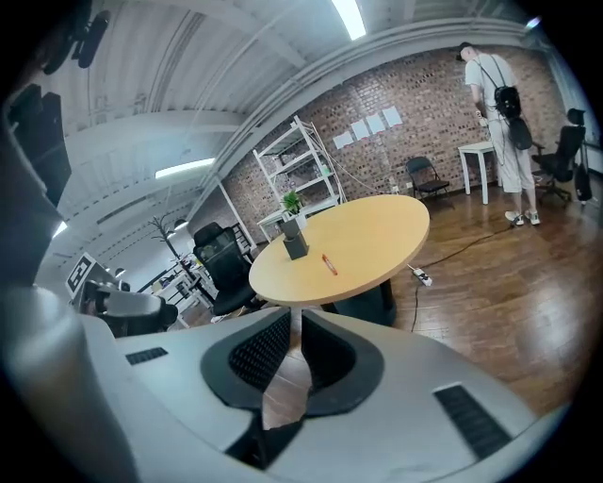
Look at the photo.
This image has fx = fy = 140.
How much farther the spot at pixel (201, 188) is than the spot at pixel (217, 246) from the camera: 2.26 meters.
How much farther the spot at pixel (213, 128) is than the spot at pixel (341, 307) from the camera: 0.54 meters.
How much farther the spot at pixel (260, 215) is than the spot at pixel (359, 257) from the camera: 2.90 meters.
